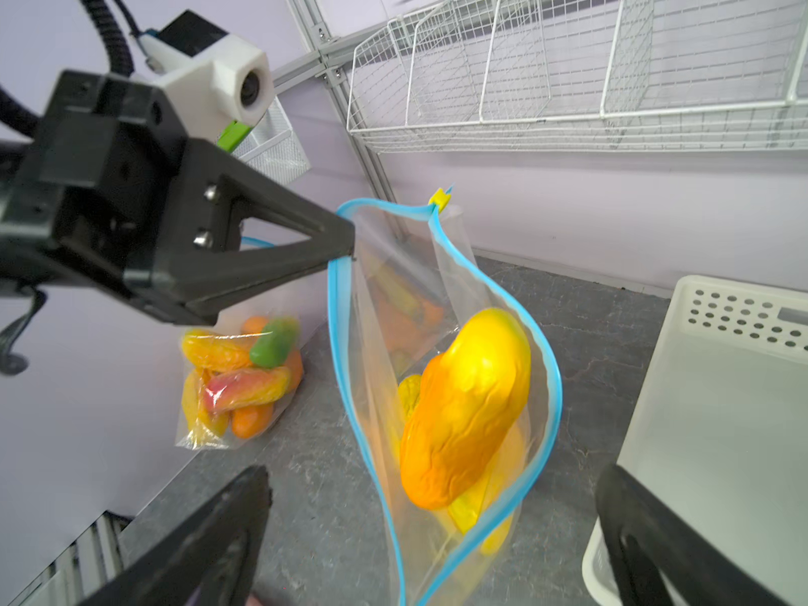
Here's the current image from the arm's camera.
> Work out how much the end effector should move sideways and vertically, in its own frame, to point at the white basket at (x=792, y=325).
0.361 m right, 0.089 m down
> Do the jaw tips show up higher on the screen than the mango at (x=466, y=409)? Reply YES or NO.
NO
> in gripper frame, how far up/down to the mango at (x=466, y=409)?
0.035 m down
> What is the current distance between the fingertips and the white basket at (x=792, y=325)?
0.437 m
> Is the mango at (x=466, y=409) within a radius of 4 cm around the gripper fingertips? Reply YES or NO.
NO
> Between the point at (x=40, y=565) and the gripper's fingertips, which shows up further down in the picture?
the point at (x=40, y=565)
